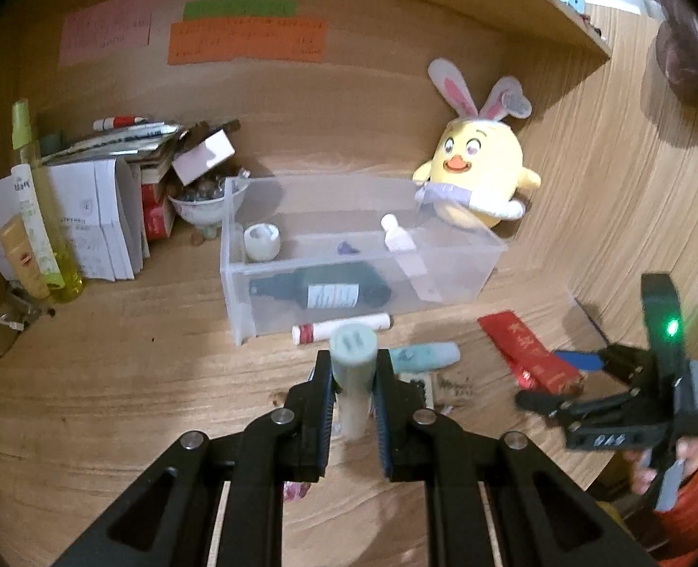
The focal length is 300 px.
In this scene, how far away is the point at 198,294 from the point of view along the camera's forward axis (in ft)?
0.85

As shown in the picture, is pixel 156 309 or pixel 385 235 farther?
pixel 385 235

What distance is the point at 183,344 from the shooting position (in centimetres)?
21.5

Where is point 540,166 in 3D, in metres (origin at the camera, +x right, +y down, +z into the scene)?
(0.300, -0.185, 0.373)

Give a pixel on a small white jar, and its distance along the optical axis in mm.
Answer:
(261,242), 292 mm

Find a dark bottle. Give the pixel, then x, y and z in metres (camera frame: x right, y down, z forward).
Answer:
[321, 291], at (-0.020, 0.006, 0.222)

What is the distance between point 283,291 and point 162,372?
0.12 meters

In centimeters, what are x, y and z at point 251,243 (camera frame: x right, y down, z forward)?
(-10.0, -4.1, 29.3)

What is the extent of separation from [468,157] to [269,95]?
0.941 feet

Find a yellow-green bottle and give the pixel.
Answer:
(47, 213)

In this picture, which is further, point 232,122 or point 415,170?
point 415,170

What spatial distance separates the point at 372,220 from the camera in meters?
0.38

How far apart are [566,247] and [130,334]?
1.793 ft

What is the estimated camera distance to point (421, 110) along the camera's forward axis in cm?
41.4

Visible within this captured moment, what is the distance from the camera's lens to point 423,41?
0.33 meters

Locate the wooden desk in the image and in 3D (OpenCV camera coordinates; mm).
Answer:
(112, 383), at (-186, 78, 170)

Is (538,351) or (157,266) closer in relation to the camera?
(538,351)

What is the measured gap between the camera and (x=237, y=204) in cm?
30.5

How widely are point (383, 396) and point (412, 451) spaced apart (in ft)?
0.07

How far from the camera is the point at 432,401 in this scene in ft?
0.63

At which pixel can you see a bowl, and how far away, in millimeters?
(205, 208), 302 millimeters

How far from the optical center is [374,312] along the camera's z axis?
0.27 meters

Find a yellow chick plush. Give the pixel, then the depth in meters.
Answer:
(481, 179), 0.362 meters
